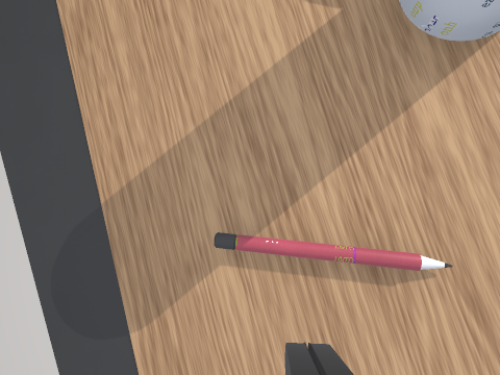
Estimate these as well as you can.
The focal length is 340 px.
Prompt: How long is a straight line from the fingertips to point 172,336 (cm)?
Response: 9.2 cm.

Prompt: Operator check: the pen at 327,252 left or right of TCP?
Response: Right.

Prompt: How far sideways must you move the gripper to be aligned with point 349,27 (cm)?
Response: Right 3.9 cm.

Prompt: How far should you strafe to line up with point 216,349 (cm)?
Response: Left 3.7 cm.

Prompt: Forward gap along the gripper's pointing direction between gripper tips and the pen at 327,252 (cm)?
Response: 5.2 cm.

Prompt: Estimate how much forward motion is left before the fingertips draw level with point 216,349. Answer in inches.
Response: 2.1 in.

